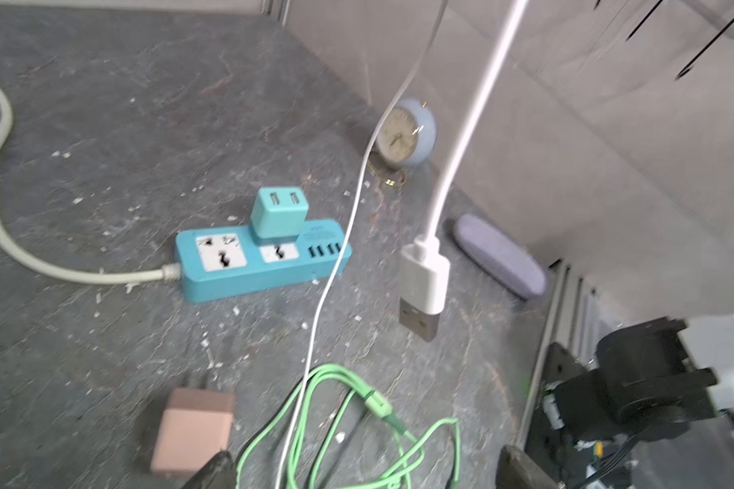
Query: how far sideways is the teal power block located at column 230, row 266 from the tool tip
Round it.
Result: left 0.11 m
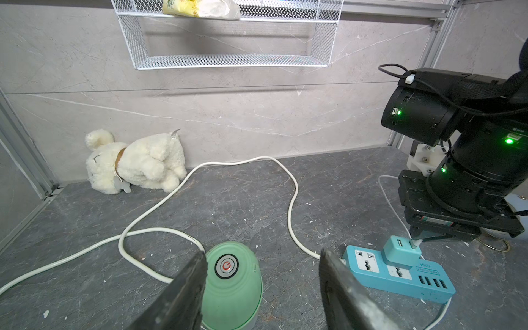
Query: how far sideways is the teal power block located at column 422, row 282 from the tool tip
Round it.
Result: right 0.26 m
